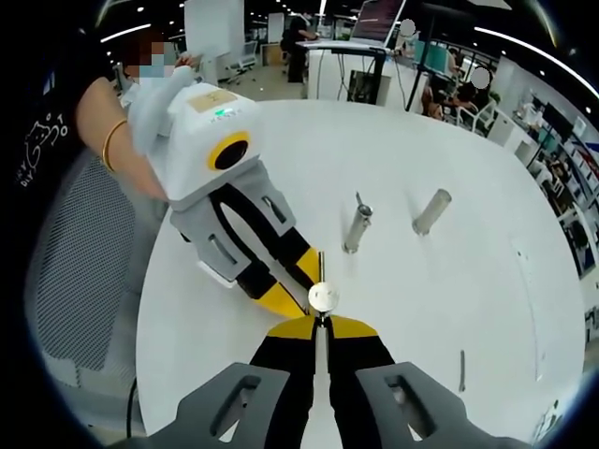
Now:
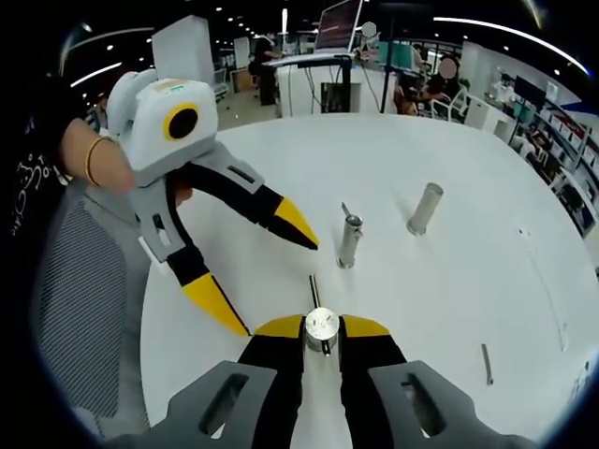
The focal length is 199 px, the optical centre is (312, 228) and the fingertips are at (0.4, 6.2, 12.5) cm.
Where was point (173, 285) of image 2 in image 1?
[183, 249]
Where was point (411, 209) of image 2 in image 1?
[419, 209]
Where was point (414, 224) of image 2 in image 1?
[419, 224]
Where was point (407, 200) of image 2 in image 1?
[417, 200]
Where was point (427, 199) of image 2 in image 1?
[435, 203]
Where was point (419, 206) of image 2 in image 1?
[427, 208]
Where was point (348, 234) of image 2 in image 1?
[358, 221]
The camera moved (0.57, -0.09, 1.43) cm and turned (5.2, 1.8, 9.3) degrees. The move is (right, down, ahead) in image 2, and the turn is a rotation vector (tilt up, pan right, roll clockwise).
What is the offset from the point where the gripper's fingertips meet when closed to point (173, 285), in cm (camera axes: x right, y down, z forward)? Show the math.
Match in image 1: (183, 249)
Lens distortion: too large to triangulate
Estimated depth ≈ 17.8 cm
Right of the camera ≈ -15.7 cm
Down from the camera ≈ 6.5 cm
From the fingertips = (right, down, depth) - fingertips = (-15.7, 6.5, 17.8) - (0.4, 6.2, 12.5) = (-16.1, 0.3, 5.3) cm
Would the fingertips close on that exact spot? no
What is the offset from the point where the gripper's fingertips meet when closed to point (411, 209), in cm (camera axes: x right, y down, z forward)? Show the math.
Match in image 1: (419, 209)
Lens distortion: too large to triangulate
Estimated depth ≈ 24.3 cm
Right of the camera ≈ 13.3 cm
Down from the camera ≈ -2.6 cm
From the fingertips = (right, down, depth) - fingertips = (13.3, -2.6, 24.3) - (0.4, 6.2, 12.5) = (12.9, -8.8, 11.8) cm
Would the fingertips close on that exact spot? no
